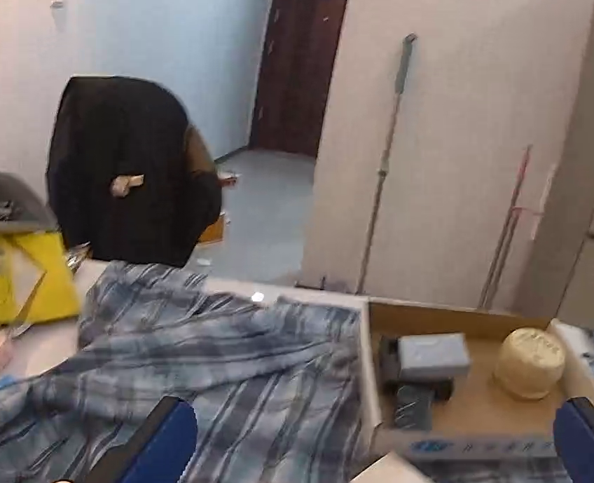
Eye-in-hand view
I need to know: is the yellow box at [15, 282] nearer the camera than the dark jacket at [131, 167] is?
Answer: Yes.
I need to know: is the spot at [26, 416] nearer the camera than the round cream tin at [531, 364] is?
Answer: Yes.
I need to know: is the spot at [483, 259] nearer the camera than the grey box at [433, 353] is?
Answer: No.
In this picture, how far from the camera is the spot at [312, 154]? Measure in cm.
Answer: That's 442.7 cm.
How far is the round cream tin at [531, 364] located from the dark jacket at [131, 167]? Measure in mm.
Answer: Roughly 1338 mm.
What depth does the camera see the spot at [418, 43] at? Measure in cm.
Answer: Maybe 148.1 cm.
